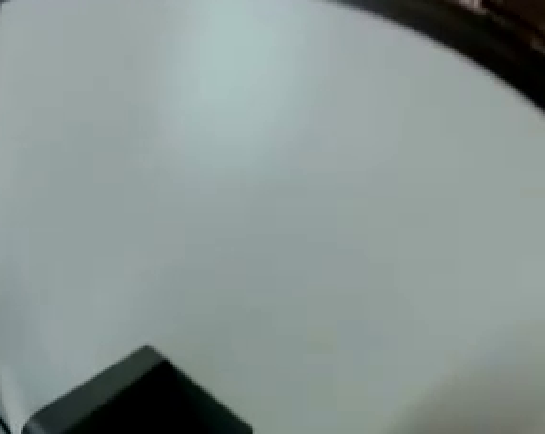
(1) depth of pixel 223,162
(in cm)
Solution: 15.1 centimeters
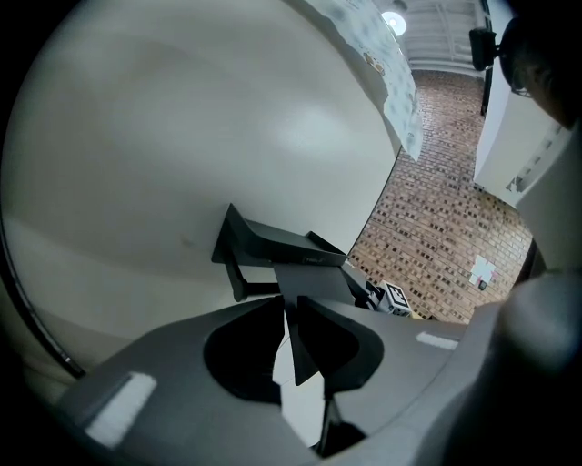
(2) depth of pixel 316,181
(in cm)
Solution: 23.9 centimeters
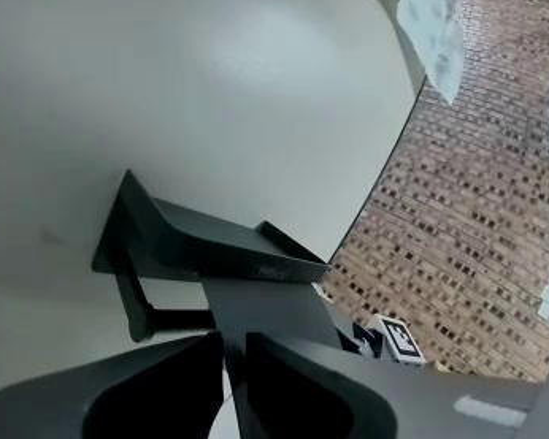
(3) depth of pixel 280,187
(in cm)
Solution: 28.2 centimeters
